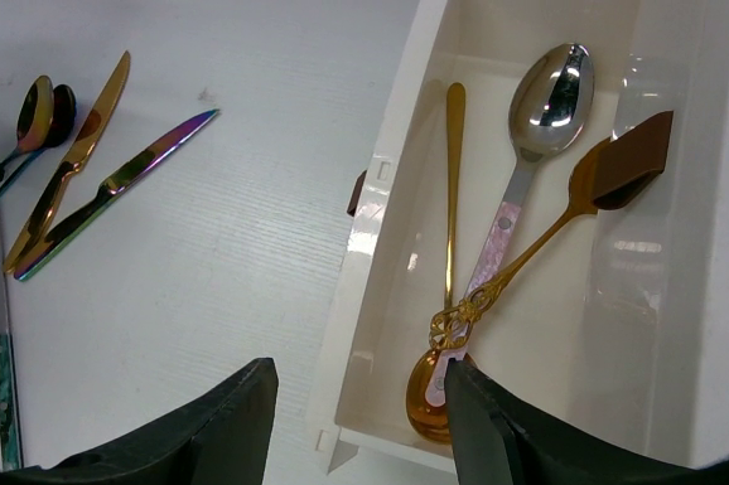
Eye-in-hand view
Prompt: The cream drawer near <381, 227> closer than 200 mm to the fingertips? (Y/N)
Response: Y.

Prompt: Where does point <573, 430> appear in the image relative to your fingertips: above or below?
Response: Below.

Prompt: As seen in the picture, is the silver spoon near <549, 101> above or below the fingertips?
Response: Above.

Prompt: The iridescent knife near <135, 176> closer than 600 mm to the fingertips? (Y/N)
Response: Y.

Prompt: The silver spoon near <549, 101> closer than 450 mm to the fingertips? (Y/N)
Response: Y.

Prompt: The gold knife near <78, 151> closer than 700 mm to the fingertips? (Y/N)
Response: Y.

